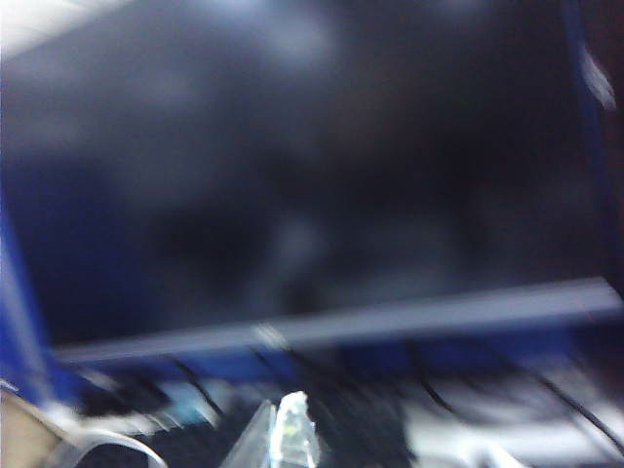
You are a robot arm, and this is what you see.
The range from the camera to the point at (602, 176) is 34.5 centimeters.
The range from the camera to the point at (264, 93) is 39.7 centimeters.
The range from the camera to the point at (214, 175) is 43.1 centimeters.
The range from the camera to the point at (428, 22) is 34.9 centimeters.
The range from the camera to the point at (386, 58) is 36.3 centimeters.
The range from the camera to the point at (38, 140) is 48.1 centimeters.
